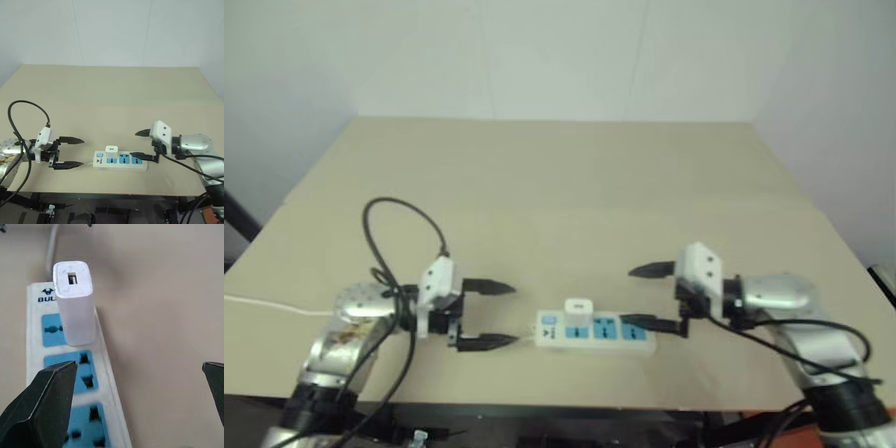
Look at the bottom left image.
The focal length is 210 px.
Any idea how wide the white charger @ (75, 301) is in mm? Return JSON. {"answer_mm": 24}
camera to the white charger @ (75, 301) distance pls
[mm] Return JSON. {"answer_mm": 140}
What is the longest measurement of the white charger @ (75, 301) in mm? Return JSON. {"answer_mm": 65}
